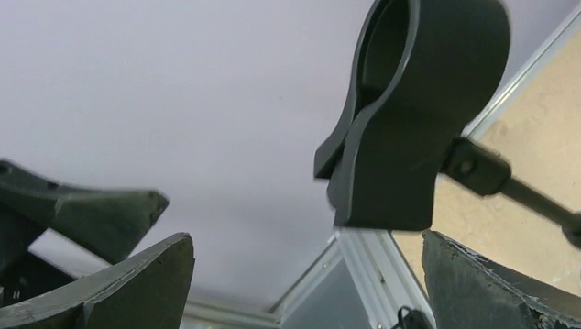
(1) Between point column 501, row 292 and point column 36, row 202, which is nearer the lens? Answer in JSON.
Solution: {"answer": "point column 501, row 292"}
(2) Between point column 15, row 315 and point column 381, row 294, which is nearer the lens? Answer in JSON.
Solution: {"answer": "point column 15, row 315"}
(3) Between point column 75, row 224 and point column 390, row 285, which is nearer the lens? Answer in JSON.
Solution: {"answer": "point column 75, row 224"}
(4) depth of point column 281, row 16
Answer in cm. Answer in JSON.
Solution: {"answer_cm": 45.5}
